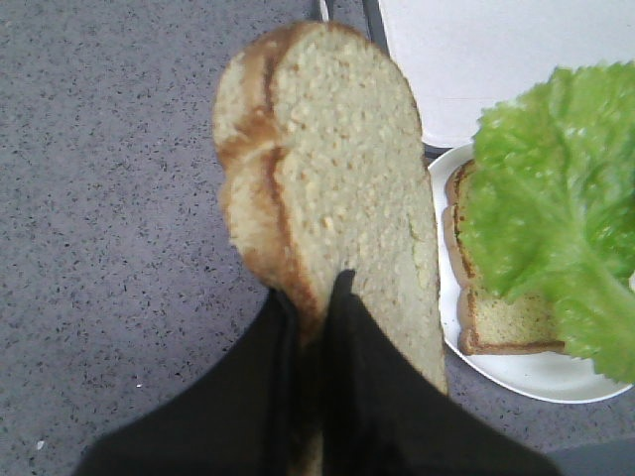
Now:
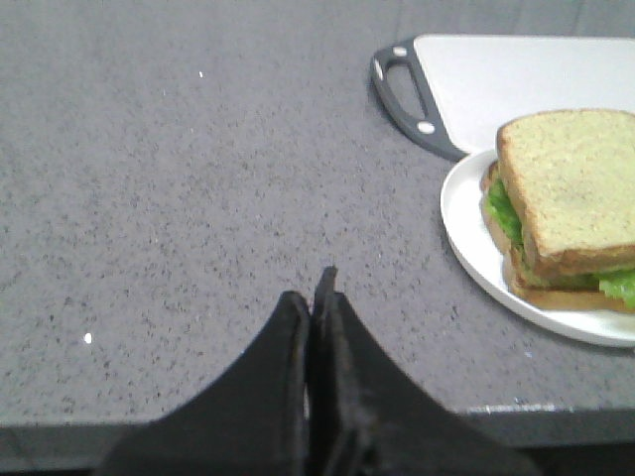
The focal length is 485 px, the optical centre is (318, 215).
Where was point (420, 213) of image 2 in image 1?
hidden
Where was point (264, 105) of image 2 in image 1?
[181, 57]
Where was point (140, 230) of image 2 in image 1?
[44, 274]
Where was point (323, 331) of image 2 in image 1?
on the gripper
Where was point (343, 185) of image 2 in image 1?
hidden
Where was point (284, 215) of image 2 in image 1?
[214, 241]
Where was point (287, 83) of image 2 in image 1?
[209, 16]
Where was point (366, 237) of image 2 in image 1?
hidden
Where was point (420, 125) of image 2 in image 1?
hidden
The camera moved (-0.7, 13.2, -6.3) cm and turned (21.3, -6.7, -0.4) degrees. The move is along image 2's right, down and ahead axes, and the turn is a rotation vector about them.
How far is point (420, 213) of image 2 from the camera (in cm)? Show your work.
In image 1: hidden, so can't triangulate
Depth ~ 36.4 cm
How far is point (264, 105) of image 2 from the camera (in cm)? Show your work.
In image 1: (181, 57)
Lens distortion: small
With the camera's turn undone = (181, 57) rotated by (-21.3, 6.7, 0.4) degrees = (246, 244)
Shift in y = 244 - 105 = 139 px
Pixels from centre = 244 - 215 = 29 px
Depth = (focal length * move down - pixels from centre * move ahead) / shift = (485 * 13.2 - 29 * (-6.3)) / 139 = (6402 - (-182.7)) / 139 = 6584.7 / 139 = 47.4 cm
